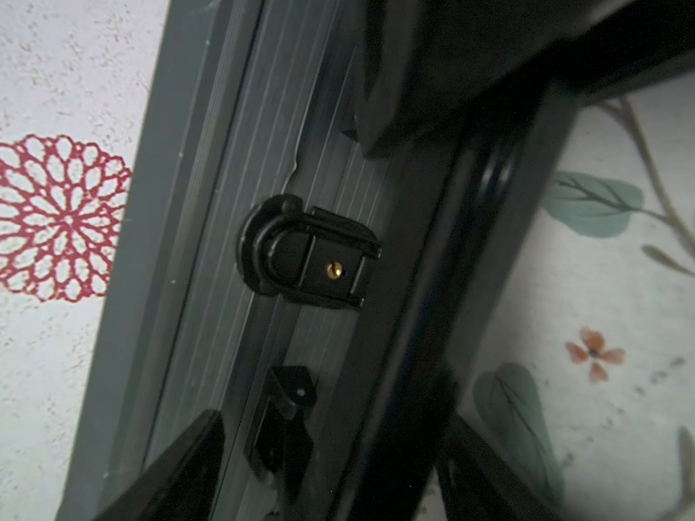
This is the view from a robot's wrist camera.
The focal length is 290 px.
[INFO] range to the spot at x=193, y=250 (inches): 3.4
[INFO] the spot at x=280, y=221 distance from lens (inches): 3.6
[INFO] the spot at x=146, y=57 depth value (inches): 12.8
